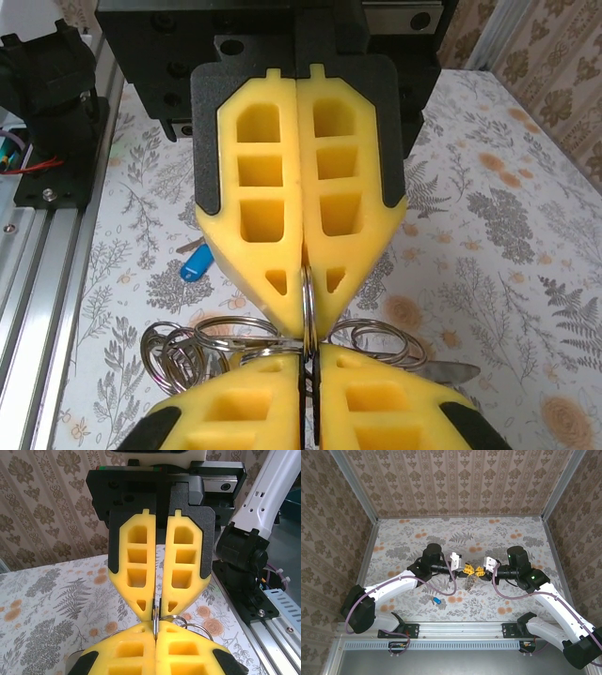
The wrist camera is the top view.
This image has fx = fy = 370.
Suppose you drive the end effector forward by 4.3 in. Would you still come up short of the grey metal blade at (452, 373)? Answer yes or no. Yes
Is the grey metal blade at (452, 373) positioned to the left or right of the gripper in this frame? right
